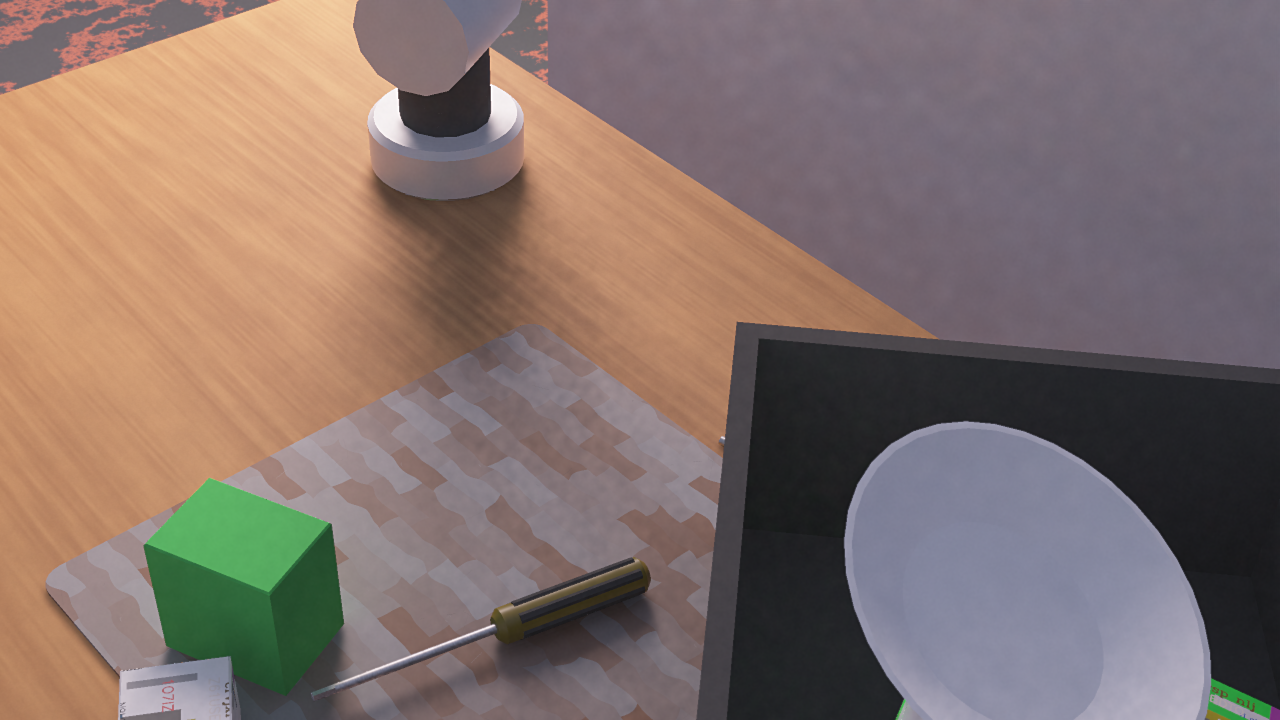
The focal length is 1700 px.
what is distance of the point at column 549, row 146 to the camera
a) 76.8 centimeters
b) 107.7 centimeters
b) 107.7 centimeters
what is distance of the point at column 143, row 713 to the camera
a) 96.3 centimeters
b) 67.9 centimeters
b) 67.9 centimeters
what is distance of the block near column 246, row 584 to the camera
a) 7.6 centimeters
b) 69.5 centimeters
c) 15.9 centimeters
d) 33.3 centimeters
b) 69.5 centimeters
